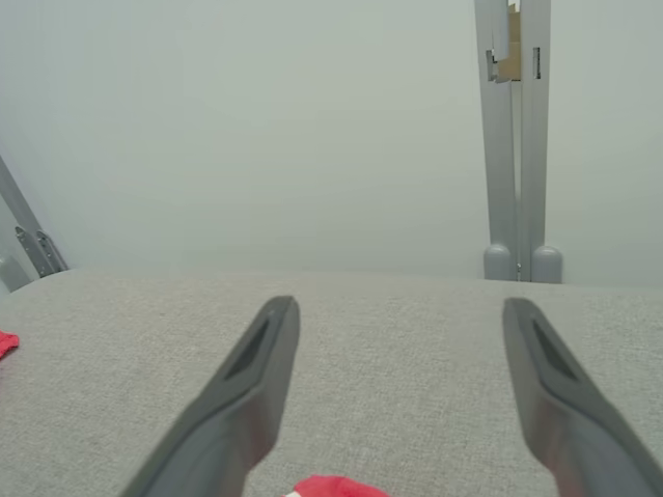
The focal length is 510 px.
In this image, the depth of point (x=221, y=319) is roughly 46.1 centimetres.
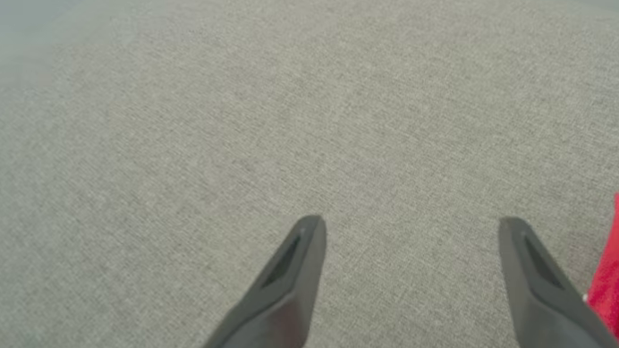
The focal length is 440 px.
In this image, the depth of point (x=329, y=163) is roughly 24.1 centimetres.
